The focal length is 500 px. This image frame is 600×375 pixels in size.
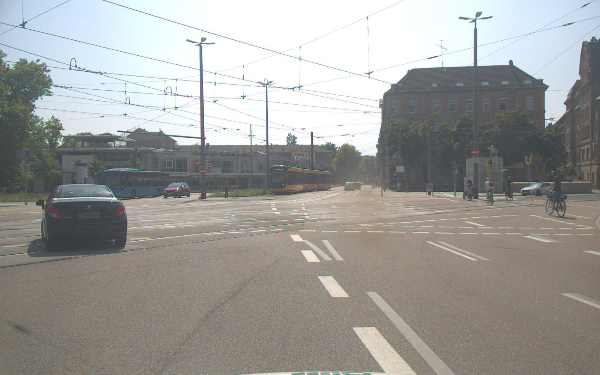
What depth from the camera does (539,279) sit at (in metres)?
8.38

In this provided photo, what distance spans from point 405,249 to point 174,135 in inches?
1500

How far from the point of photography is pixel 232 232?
14.7m

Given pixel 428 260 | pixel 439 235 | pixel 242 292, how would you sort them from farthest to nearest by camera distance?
pixel 439 235, pixel 428 260, pixel 242 292

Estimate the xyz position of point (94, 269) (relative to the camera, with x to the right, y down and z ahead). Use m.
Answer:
(-3.61, 1.39, 8.67)

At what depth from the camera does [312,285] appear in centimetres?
764

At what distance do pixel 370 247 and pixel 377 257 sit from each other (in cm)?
150

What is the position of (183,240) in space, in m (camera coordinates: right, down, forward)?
(-3.08, 1.35, 12.83)

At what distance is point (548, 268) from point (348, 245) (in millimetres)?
4433

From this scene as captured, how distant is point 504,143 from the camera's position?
7123 centimetres

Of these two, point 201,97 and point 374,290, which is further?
point 201,97

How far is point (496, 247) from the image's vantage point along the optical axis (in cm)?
1230

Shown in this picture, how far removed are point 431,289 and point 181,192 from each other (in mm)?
47459

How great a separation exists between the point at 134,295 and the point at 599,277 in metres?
7.49

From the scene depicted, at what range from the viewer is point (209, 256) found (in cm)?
1035

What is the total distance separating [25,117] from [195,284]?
6160cm

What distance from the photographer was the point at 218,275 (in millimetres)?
8150

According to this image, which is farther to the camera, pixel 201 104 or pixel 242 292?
pixel 201 104

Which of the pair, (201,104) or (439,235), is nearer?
(439,235)

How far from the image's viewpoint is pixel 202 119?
46.1m

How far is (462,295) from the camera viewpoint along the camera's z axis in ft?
23.4

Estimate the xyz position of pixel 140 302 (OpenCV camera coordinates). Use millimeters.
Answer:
(-2125, 1458, 6510)

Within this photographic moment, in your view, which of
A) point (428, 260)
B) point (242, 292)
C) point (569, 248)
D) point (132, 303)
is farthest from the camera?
point (569, 248)
